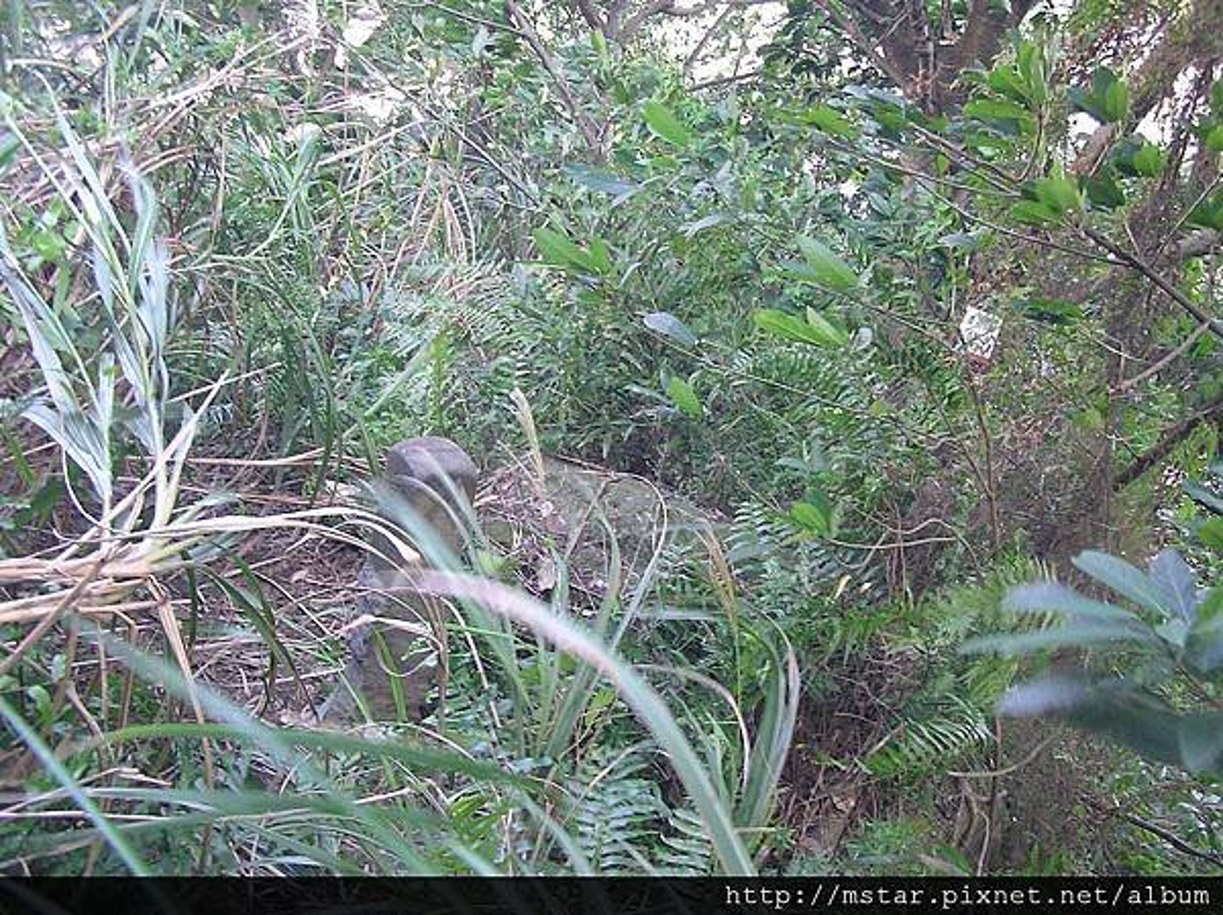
closer: point (1058, 787) or the broad leaf near (1124, 579) - The broad leaf near (1124, 579).
closer: the green leaf near (1054, 638) or point (802, 769) - The green leaf near (1054, 638).
point (1219, 15) distance to camera - 165 centimeters.
est. distance the green leaf near (1054, 638) to the broad leaf near (1124, 579) - 8 centimeters.
point (1183, 133) range from camera - 167 centimeters.
point (1058, 787) to point (802, 769) straight line - 29 centimeters.
